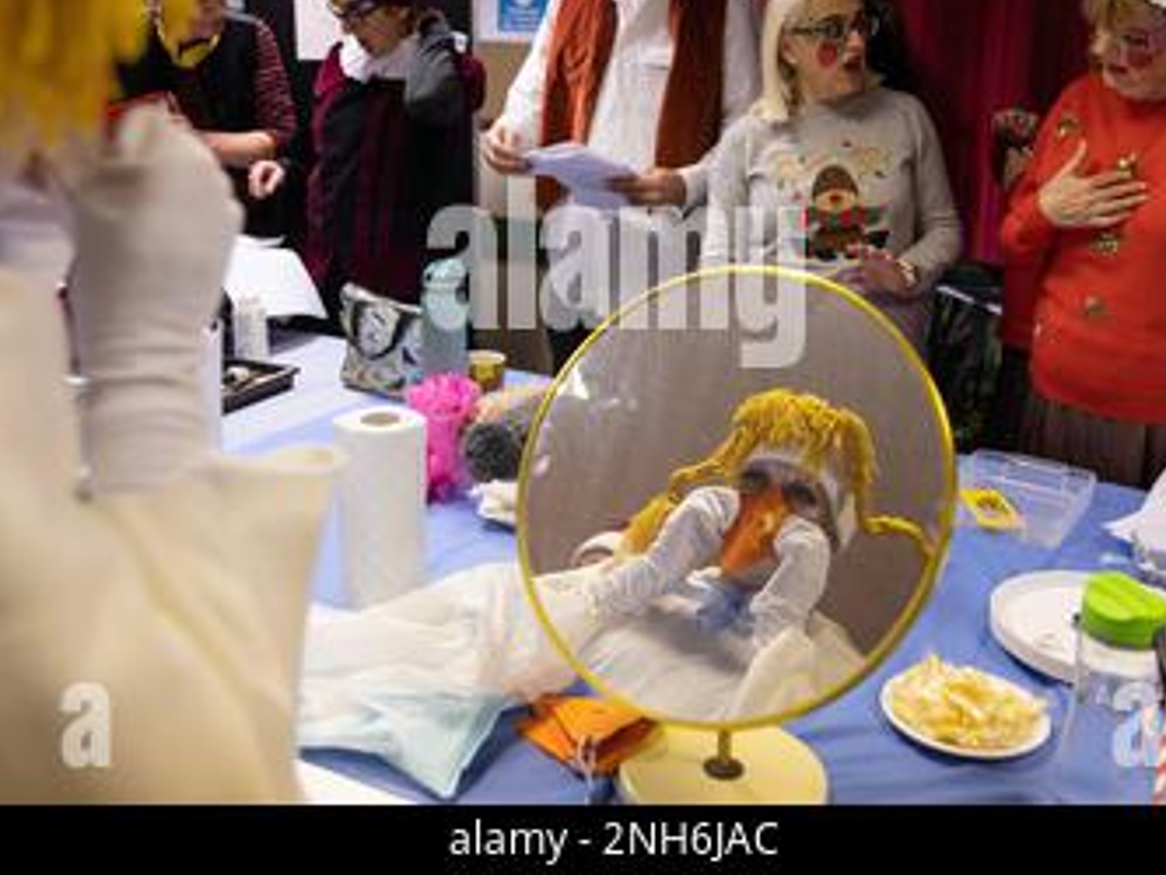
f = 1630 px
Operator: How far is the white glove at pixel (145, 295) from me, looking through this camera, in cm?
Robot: 110.4 cm
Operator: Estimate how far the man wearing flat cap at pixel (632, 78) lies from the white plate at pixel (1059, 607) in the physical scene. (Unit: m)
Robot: 1.551 m
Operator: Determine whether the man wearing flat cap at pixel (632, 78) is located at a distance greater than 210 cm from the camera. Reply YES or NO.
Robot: YES
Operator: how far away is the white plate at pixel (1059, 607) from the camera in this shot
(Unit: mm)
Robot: 1838 mm
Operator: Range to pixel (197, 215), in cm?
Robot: 110.8 cm
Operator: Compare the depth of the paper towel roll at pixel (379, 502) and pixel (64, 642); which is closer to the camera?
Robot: pixel (64, 642)
